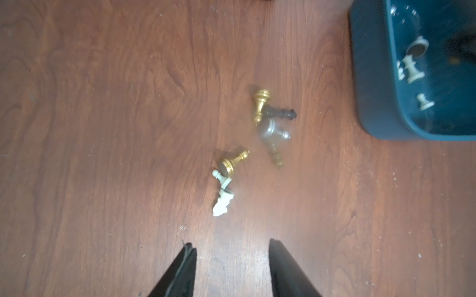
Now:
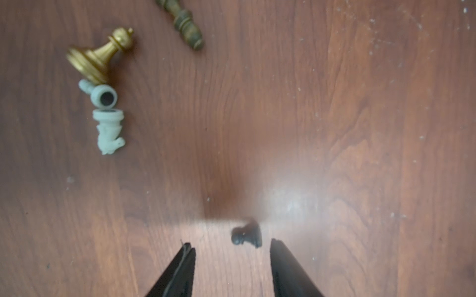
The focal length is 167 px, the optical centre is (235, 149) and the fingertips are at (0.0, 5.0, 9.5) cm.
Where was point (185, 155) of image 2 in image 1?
[259, 224]
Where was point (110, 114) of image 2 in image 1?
[227, 193]
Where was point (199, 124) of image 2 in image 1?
[270, 207]
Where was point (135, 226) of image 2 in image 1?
[216, 269]
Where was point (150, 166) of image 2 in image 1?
[237, 227]
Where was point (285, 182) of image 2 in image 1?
[312, 252]
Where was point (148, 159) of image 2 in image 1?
[236, 222]
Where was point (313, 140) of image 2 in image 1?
[328, 229]
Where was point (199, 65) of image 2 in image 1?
[276, 174]
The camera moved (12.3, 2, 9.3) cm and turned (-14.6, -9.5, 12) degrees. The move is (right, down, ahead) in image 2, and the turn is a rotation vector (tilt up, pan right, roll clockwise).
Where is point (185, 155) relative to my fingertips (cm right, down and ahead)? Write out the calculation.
In image 1: (259, 224)
Lens distortion: small
Corrected for the turn = (259, 224) rotated by (14.6, 9.5, -12) degrees = (296, 170)
Shift in x = 296 - 185 = 111 px
Pixels from centre = 296 - 235 = 61 px
Depth = (focal length × move right - pixels from centre × move ahead) / shift = (167 × 12.3 - 61 × 9.3) / 111 = (2054.1 - 567.3) / 111 = 1486.8 / 111 = 13.4 cm
Right of the camera = (x - centre x) × depth / focal length = (185 - 235) × 13.4 / 167 = -4.0 cm
Down from the camera = (y - centre y) × depth / focal length = (155 - 149) × 13.4 / 167 = 0.5 cm
Offset = (right, down, depth) - fingertips = (-4.0, 0.5, 13.4) - (0.0, 5.0, 9.5) = (-4.0, -4.5, 3.9) cm
If I closed now, would that point be between the fingertips? no
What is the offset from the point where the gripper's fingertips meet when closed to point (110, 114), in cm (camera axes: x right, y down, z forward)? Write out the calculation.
In image 1: (227, 193)
Lens distortion: small
Corrected for the turn = (227, 193) rotated by (14.6, 9.5, -12) degrees = (259, 148)
Shift in x = 259 - 110 = 149 px
Pixels from centre = 259 - 235 = 24 px
Depth = (focal length × move right - pixels from centre × move ahead) / shift = (167 × 12.3 - 24 × 9.3) / 149 = (2054.1 - 223.2) / 149 = 1830.9 / 149 = 12.3 cm
Right of the camera = (x - centre x) × depth / focal length = (110 - 235) × 12.3 / 167 = -9.2 cm
Down from the camera = (y - centre y) × depth / focal length = (114 - 149) × 12.3 / 167 = -2.6 cm
Offset = (right, down, depth) - fingertips = (-9.2, -2.6, 12.3) - (0.0, 5.0, 9.5) = (-9.2, -7.6, 2.8) cm
If I closed now, would that point be between the fingertips? no
